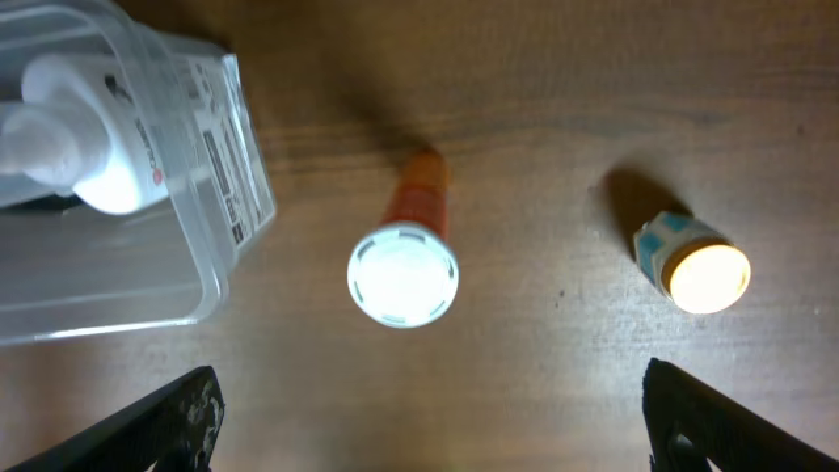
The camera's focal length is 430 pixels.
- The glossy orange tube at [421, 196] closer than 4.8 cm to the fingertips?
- no
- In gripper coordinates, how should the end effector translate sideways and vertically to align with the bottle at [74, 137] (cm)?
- left by 11.8 cm, then up by 4.1 cm
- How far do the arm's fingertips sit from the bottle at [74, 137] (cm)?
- approx. 14.5 cm
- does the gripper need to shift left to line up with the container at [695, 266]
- no
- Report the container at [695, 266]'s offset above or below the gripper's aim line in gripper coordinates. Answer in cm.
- down by 3.2 cm
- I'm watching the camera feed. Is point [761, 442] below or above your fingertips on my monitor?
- below
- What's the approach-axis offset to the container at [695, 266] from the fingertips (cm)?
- approx. 11.6 cm
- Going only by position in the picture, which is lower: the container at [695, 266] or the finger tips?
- the finger tips
